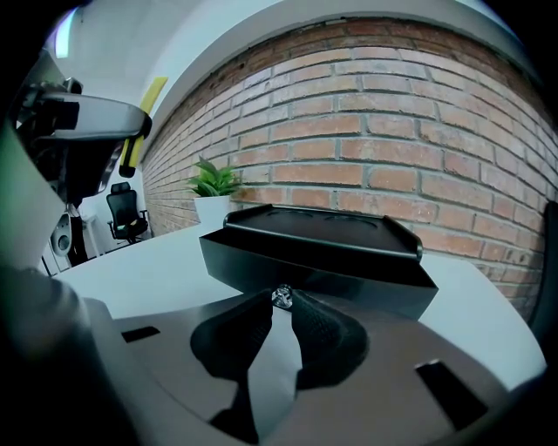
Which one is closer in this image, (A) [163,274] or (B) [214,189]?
(A) [163,274]

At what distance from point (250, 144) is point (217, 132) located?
21.5cm

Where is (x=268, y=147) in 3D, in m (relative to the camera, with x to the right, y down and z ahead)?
(-0.036, -0.226, 0.363)

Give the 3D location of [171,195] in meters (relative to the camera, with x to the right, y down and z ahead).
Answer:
(-0.862, -0.218, 0.862)

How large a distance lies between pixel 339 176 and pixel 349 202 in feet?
0.217

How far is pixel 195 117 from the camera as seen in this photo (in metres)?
0.523

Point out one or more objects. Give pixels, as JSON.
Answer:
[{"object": "small shiny knob", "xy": [282, 298]}]

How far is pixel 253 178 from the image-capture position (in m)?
0.414

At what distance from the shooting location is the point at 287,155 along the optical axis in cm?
34.0

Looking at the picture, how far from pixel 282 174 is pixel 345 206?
18.8 cm

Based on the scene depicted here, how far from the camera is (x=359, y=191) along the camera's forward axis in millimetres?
272

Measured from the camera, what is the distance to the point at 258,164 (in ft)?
1.287

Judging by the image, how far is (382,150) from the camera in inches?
8.89

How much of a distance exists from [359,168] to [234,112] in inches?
18.58

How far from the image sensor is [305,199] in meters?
0.343

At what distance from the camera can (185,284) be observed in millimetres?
169

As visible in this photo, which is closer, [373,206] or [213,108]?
[373,206]
